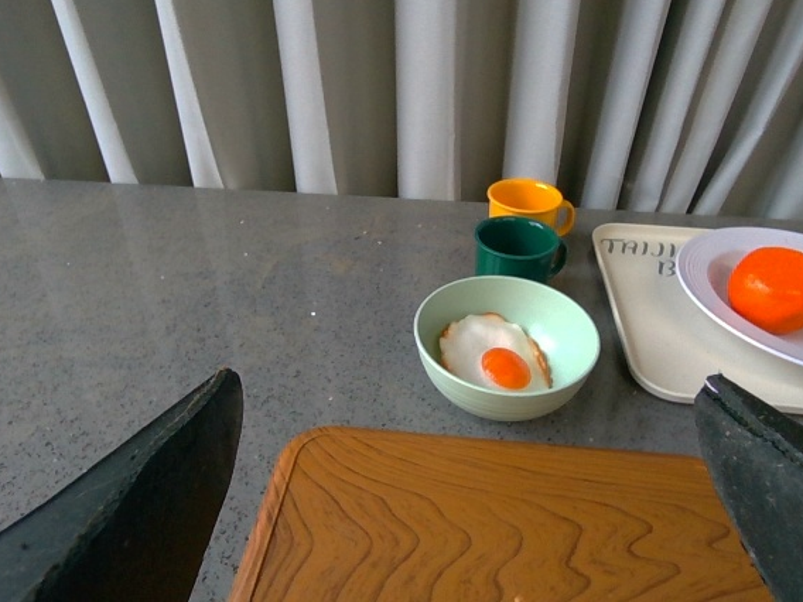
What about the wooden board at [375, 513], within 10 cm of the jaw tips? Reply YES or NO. NO
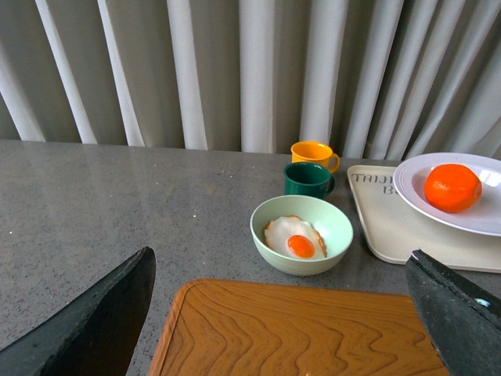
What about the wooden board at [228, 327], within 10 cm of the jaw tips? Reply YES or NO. NO
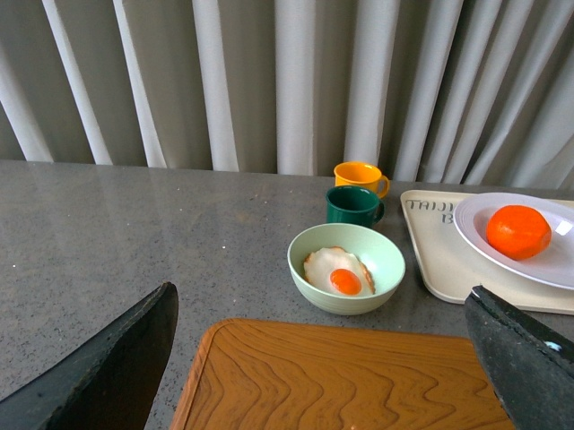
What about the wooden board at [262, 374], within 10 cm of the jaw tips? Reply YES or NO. NO
